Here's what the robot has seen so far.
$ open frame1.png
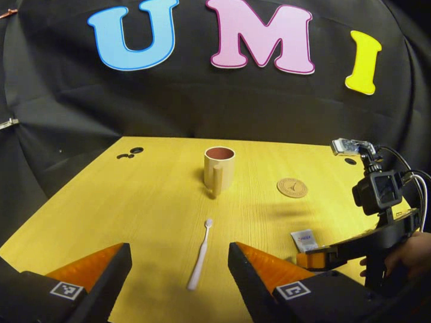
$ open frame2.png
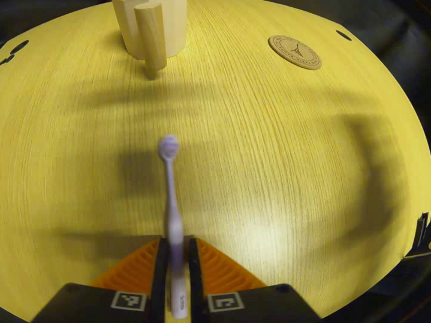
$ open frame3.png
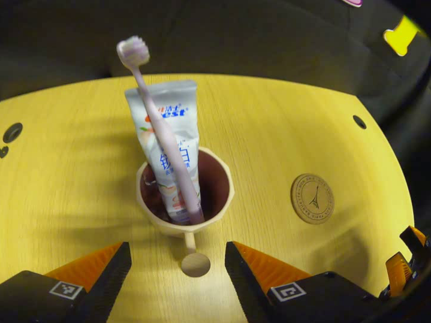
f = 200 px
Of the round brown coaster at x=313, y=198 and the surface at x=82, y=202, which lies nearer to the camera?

The surface at x=82, y=202.

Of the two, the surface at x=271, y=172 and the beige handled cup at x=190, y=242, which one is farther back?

The surface at x=271, y=172.

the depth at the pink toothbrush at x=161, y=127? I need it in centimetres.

12.0 centimeters.

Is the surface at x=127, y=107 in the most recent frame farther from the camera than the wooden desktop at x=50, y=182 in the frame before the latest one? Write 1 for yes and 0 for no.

1

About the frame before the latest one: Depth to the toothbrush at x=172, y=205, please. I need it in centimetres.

14.1 centimeters.

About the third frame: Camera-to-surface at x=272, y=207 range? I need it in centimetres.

25.2 centimeters.

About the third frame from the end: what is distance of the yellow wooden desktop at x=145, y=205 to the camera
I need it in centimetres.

42.8 centimeters.

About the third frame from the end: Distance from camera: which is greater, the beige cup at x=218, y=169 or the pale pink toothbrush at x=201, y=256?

The beige cup.

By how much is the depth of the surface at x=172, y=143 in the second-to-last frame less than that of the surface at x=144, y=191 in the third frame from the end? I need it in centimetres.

31.4 centimeters.

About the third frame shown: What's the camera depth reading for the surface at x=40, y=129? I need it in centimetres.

22.4 centimeters.

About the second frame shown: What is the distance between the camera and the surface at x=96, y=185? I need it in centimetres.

13.9 centimeters.

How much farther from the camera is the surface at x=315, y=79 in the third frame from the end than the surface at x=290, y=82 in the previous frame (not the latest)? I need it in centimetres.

34.0 centimeters.

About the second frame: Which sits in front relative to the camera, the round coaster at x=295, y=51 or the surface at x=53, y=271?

The surface at x=53, y=271.

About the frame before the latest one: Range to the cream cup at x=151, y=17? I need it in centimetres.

10.1 centimeters.

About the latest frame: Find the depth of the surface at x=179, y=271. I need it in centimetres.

18.7 centimeters.

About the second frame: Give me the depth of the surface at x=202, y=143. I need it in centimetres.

16.7 centimeters.

